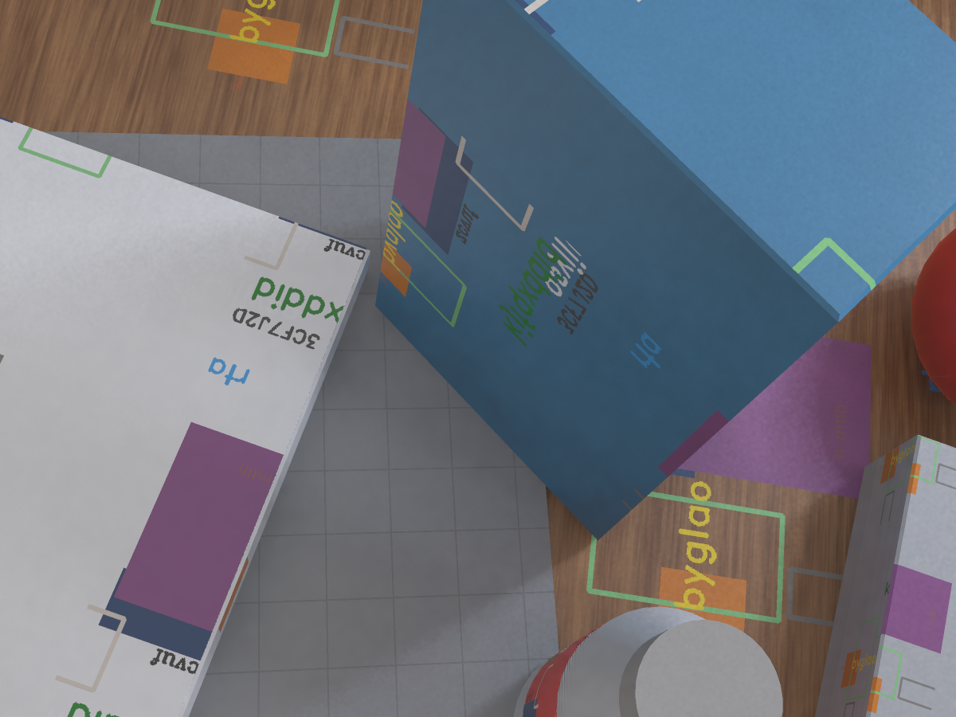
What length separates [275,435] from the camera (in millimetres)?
332

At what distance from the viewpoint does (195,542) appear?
31.9 cm

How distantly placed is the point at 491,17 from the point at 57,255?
0.178 metres

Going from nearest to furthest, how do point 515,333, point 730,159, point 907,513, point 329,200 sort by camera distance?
point 730,159
point 515,333
point 907,513
point 329,200

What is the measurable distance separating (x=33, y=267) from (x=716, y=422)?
0.199 metres

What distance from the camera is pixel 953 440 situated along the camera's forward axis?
1.246 ft

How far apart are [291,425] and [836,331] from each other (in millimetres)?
176

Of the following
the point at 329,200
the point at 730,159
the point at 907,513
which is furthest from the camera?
the point at 329,200

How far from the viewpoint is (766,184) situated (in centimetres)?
20.1

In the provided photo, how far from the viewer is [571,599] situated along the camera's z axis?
0.345 meters

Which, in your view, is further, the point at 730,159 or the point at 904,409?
the point at 904,409

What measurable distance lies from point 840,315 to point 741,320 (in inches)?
0.96

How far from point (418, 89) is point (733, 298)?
8.3 cm

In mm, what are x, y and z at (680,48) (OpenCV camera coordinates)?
(35, -53, 208)

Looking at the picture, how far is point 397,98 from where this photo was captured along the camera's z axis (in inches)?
15.54

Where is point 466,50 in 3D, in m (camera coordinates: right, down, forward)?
(-0.002, -0.058, 0.228)

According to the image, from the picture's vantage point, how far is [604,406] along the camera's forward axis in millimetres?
285

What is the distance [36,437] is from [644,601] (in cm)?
17.4

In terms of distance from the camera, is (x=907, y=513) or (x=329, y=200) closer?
(x=907, y=513)

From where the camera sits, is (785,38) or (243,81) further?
(243,81)

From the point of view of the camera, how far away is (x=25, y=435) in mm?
323

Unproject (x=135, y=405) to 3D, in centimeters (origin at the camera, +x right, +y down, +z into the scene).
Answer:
(-9.3, 1.3, 33.0)

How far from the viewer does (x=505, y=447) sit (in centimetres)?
35.6
